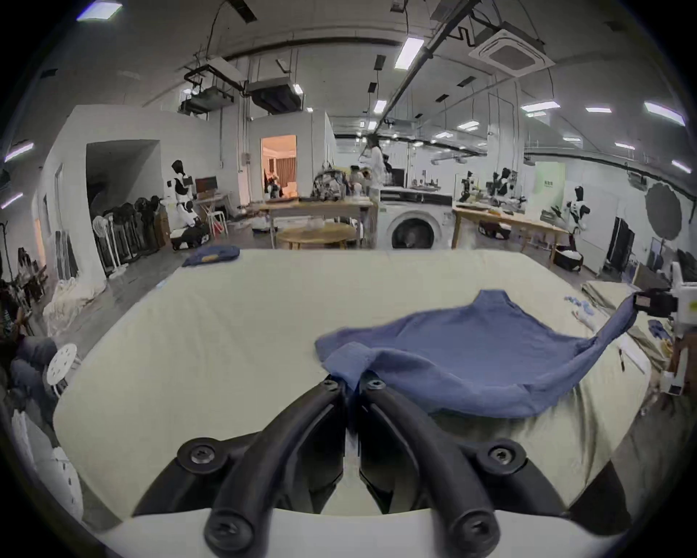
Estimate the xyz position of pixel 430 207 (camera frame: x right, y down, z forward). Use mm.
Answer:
(598, -530, 1386)

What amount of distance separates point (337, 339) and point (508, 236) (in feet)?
15.453

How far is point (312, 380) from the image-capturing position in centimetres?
35.5

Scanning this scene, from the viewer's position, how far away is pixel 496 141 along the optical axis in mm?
4284

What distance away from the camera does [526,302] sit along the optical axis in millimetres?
572

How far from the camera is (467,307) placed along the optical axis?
0.542m

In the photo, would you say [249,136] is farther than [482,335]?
Yes

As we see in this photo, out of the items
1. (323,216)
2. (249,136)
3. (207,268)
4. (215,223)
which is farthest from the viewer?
(249,136)

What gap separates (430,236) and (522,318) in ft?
3.752

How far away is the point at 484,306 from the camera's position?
1.747 ft

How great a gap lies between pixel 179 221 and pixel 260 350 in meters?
3.776

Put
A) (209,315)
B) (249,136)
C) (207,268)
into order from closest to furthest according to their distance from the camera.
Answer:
(209,315), (207,268), (249,136)

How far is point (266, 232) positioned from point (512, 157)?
23.358ft

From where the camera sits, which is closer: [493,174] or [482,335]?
[482,335]

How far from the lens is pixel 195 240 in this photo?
2.753 metres

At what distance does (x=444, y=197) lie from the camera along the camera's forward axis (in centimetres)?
136.1

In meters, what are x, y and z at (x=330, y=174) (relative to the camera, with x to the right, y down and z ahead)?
(-0.145, -0.829, 1.498)

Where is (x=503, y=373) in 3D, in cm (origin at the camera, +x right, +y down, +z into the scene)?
(33.7, 20.4, 33.9)

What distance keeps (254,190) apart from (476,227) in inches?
245.98

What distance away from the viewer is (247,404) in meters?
0.293

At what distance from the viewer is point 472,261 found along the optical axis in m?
0.902

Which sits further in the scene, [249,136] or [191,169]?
[249,136]

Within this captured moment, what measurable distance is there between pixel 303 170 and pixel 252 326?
611.8 cm
